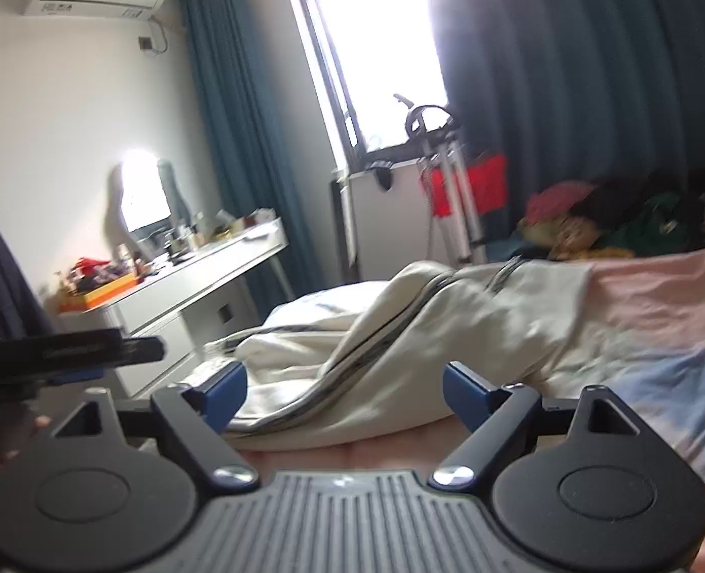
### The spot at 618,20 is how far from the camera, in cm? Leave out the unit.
102.9

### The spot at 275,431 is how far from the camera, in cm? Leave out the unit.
46.9

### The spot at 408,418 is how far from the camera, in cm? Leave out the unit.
44.2

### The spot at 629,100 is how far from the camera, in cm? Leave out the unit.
117.3

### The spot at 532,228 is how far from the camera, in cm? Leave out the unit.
138.9

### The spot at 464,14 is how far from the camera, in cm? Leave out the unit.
132.0

